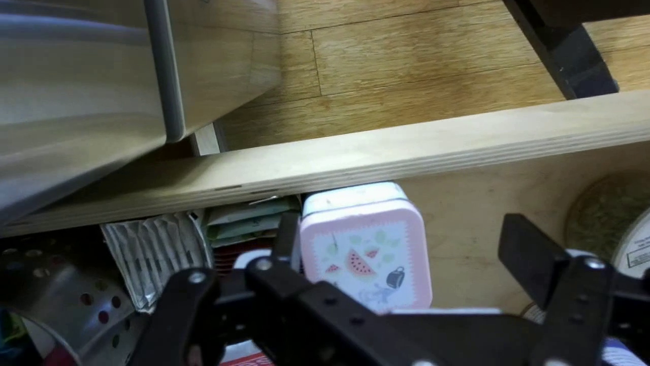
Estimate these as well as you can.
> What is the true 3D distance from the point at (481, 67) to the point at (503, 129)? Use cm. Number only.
61.2
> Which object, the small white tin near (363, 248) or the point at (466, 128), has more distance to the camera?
point at (466, 128)
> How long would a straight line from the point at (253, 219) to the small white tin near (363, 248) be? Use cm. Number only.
8.6
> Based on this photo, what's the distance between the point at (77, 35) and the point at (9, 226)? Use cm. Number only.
15.7
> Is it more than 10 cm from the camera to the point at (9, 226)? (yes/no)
Yes.
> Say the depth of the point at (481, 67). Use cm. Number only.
78.8
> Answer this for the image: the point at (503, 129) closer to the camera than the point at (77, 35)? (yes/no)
No.
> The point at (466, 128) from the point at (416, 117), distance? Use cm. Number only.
56.8
